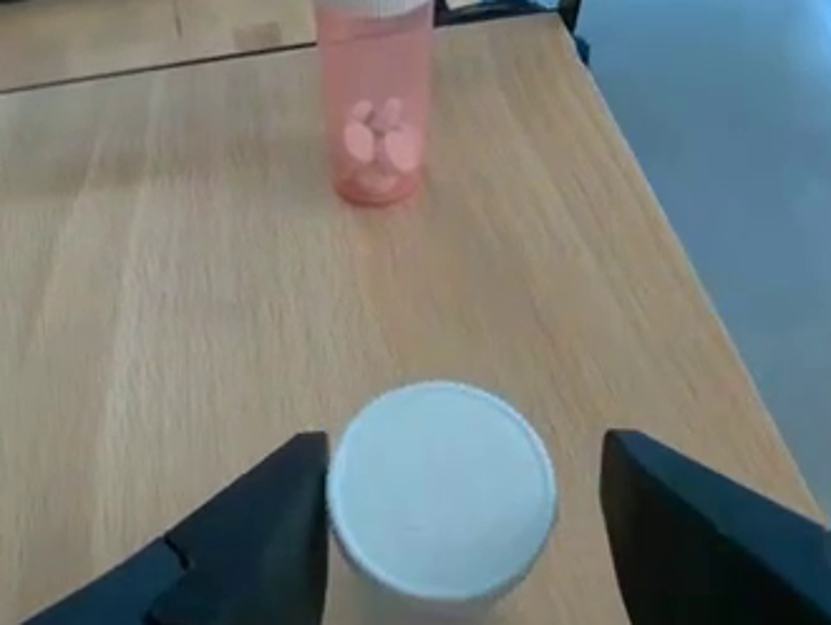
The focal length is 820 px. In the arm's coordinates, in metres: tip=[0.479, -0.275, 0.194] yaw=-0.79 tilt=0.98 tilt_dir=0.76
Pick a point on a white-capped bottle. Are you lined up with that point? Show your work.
White-capped bottle: at (441, 515)
Going straight down, the gripper lands at: (482, 461)
Gap right in the picture ~ -0.006 m
Gap up in the picture ~ -0.013 m
Picture right, in the arm's axes = (cos(yaw), sin(yaw)) = (cos(-0.79), sin(-0.79)) = (0.704, -0.710)
Picture up, in the arm's axes = (-sin(yaw), cos(yaw)) = (0.710, 0.704)
Move = gap right * picture right + gap up * picture up = -0.006 * (0.704, -0.710) + (-0.013) * (0.710, 0.704) = (-0.013, -0.005) m
Goal = tip + move = (0.479, -0.275) + (-0.013, -0.005) = (0.466, -0.280) m
Length of the move = sqrt((-0.013)**2 + (-0.005)**2) = 0.014 m
Lined up (within 0.02 m)? 0.014 < 0.02, so yes
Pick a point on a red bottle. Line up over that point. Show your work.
Red bottle: at (373, 51)
Going straight down, the gripper lands at: (482, 461)
Gap right in the picture ~ -0.016 m
Gap up in the picture ~ 0.083 m
Picture right, in the arm's axes = (cos(yaw), sin(yaw)) = (cos(-0.79), sin(-0.79)) = (0.704, -0.710)
Picture up, in the arm's axes = (-sin(yaw), cos(yaw)) = (0.710, 0.704)
Move = gap right * picture right + gap up * picture up = -0.016 * (0.704, -0.710) + 0.083 * (0.710, 0.704) = (0.048, 0.070) m
Goal = tip + move = (0.479, -0.275) + (0.048, 0.070) = (0.527, -0.205) m
Length of the move = sqrt(0.048**2 + 0.070**2) = 0.085 m
Lined up before the move (within 0.02 m)? 0.085 >= 0.02, so no
